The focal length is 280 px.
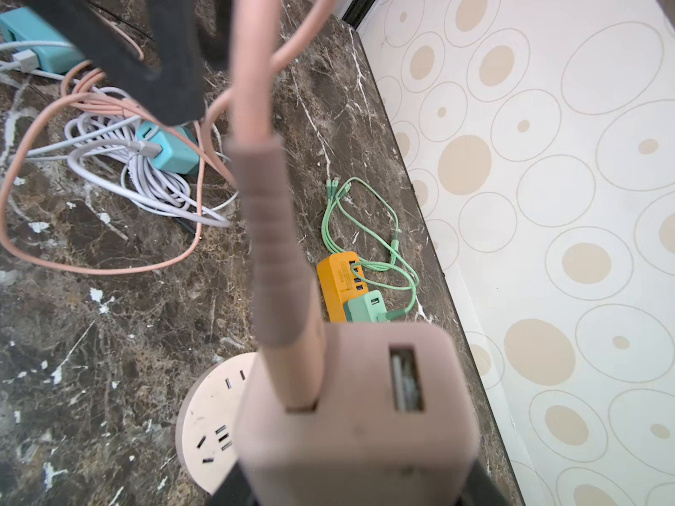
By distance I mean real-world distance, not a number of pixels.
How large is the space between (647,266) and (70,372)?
62.1 centimetres

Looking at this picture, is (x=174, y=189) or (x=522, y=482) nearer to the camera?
(x=174, y=189)

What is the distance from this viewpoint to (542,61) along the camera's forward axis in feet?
1.358

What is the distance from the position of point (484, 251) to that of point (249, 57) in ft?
1.816

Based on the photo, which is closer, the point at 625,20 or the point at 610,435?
the point at 625,20

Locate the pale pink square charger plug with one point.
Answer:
[355,416]

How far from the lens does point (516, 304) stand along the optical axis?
0.478m

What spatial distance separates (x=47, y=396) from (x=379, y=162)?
1.620 ft

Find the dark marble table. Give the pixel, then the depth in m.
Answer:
(83, 307), 0.234 m

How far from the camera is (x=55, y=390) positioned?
212mm

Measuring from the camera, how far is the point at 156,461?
0.228 metres

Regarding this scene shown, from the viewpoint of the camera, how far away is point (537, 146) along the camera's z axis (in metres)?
0.432

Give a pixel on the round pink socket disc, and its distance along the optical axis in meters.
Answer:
(211, 421), 0.231 meters

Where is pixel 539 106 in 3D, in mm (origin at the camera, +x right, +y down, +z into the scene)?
(320, -217, 423)

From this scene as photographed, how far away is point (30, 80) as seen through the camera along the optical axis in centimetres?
26.2

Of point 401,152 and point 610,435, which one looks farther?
point 401,152

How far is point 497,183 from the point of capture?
0.484 m

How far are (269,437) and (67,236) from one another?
0.284m

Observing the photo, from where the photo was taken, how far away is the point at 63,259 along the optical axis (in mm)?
236

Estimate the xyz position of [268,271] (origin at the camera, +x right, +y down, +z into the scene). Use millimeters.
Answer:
(-11, 3, 45)
